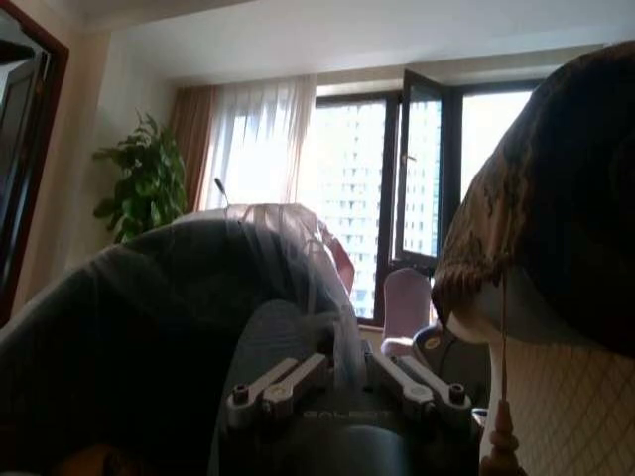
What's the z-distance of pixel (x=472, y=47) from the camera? Pixel (x=472, y=47) sits about 265.9 centimeters away.
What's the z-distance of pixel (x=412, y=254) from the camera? Pixel (x=412, y=254) sits about 285.4 centimeters away.
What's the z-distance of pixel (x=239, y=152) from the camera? Pixel (x=239, y=152) sits about 351.8 centimeters away.
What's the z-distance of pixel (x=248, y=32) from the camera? Pixel (x=248, y=32) sits about 279.0 centimeters away.
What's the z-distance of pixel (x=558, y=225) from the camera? Pixel (x=558, y=225) sits about 27.2 centimeters away.
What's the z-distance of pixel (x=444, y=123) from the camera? Pixel (x=444, y=123) sits about 307.2 centimeters away.
